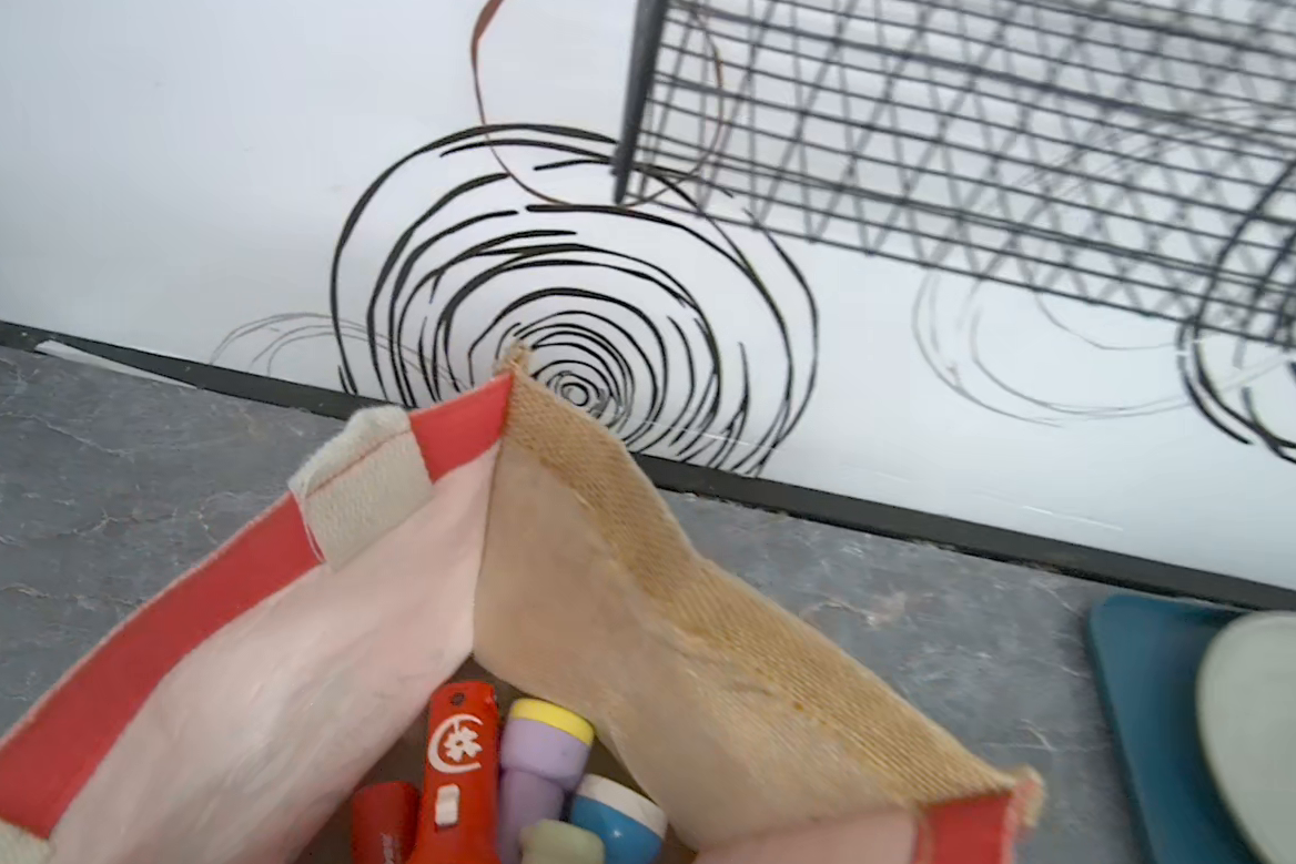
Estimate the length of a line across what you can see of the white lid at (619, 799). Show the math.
Real size ≈ 4.6 cm
Endpoints: (580, 780), (667, 824)
Apparent size = √((667 − 580)² + (824 − 780)²) = 97 px
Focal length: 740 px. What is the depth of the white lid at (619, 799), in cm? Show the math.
Depth = focal length × real size / apparent size = 740 × 4.6 / 97 = 35.1 cm
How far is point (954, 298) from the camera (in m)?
0.412
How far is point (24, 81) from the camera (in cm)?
39.6
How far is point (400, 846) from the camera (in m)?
0.340
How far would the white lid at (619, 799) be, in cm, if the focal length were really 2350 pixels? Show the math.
Depth = focal length × real size / apparent size = 2350 × 4.6 / 97 = 111.4 cm
